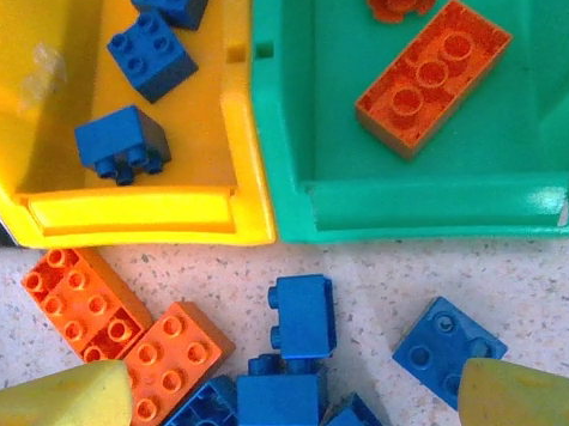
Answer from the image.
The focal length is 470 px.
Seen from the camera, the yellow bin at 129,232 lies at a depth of 198mm.
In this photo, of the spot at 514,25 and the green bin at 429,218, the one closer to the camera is the green bin at 429,218.
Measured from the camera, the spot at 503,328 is 195mm away.
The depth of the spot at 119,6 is 261mm.
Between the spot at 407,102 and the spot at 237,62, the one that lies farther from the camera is the spot at 407,102.
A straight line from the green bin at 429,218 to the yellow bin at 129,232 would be 122mm long.
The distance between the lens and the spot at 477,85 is 206mm.
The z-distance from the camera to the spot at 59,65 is 224mm.
